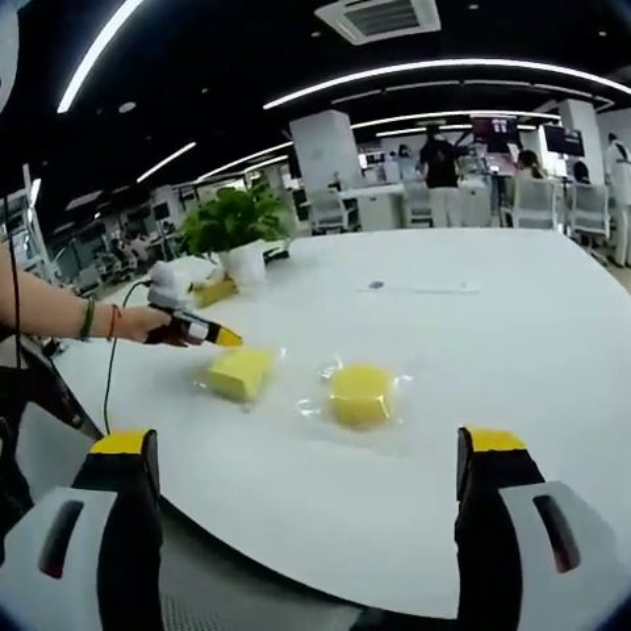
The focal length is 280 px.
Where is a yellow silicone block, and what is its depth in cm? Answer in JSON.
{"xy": [362, 387], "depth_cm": 32.0}
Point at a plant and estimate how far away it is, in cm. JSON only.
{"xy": [239, 217], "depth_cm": 80.0}
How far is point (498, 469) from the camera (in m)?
0.062
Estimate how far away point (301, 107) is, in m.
4.375
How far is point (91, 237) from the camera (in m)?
4.150
